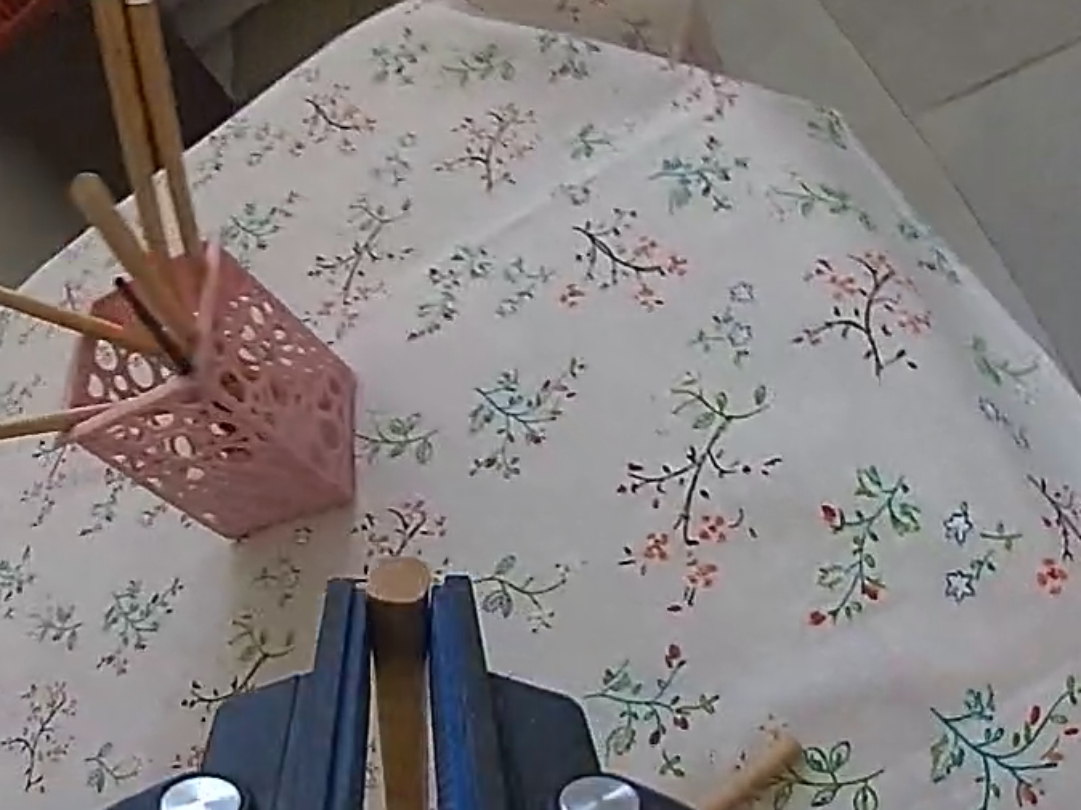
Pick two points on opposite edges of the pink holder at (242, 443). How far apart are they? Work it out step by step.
Actual size ≈ 9.3 cm
Edge pixels: (151, 490), (304, 325)
Size in the image = √((304 - 151)² + (490 - 325)²) = 225 px
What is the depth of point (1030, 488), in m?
0.262
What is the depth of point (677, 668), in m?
0.296
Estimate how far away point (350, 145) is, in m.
0.529
